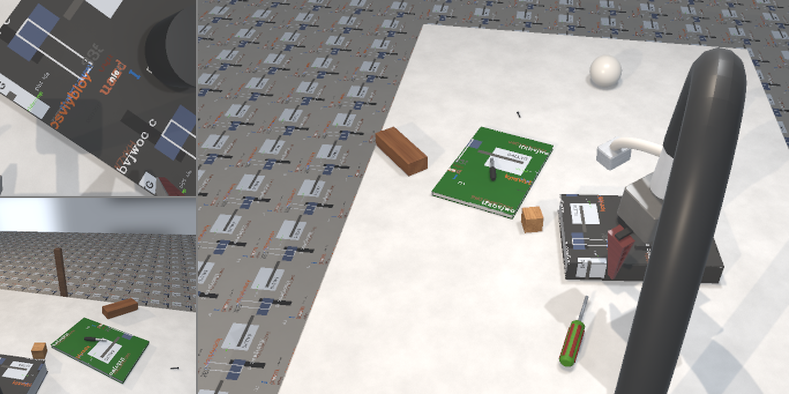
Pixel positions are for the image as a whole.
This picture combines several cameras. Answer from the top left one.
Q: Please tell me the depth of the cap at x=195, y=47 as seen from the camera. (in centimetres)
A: Approx. 14.9 centimetres
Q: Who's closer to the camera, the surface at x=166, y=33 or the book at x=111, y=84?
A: The surface at x=166, y=33
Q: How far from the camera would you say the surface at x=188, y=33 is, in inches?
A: Approx. 5.8 inches
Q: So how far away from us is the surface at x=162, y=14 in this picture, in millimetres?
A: Approx. 176 millimetres
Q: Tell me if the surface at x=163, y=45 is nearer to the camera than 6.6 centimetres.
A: Nope
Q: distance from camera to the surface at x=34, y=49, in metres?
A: Approx. 0.158 metres
